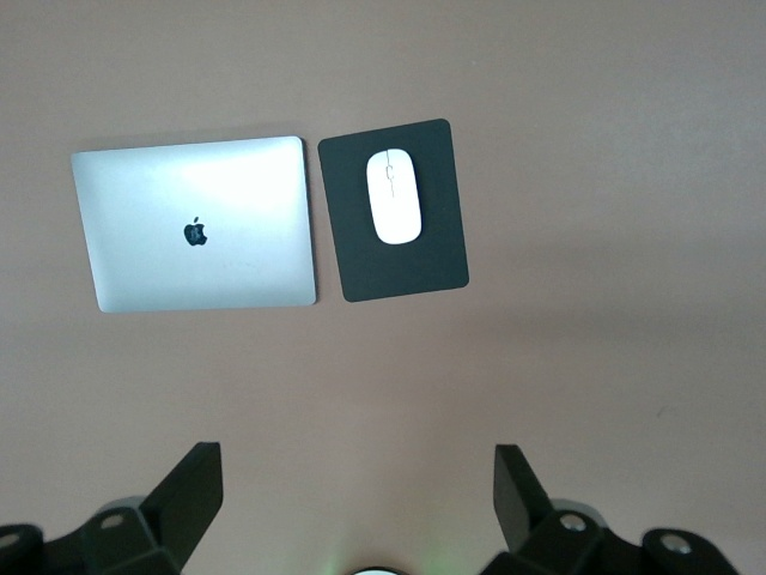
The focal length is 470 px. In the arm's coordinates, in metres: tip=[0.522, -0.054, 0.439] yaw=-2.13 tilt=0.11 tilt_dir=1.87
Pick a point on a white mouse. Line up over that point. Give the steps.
White mouse: pixel (391, 186)
Going straight down, the gripper lands at: (403, 281)
Gap right in the picture ≈ -0.012 m
Gap up in the picture ≈ 0.119 m
Picture right, in the arm's axes = (cos(yaw), sin(yaw)) = (cos(-2.13), sin(-2.13)) = (-0.531, -0.848)
Picture up, in the arm's axes = (-sin(yaw), cos(yaw)) = (0.848, -0.531)
Move = gap right × picture right + gap up × picture up = -0.012 × (-0.531, -0.848) + 0.119 × (0.848, -0.531) = (0.107, -0.053) m
New position = tip + move = (0.522, -0.054) + (0.107, -0.053) = (0.629, -0.107) m
Length of the move = √(0.107² + (-0.053)²) = 0.119 m
Lined up already (within 0.02 m)? 0.119 ≥ 0.02, so no
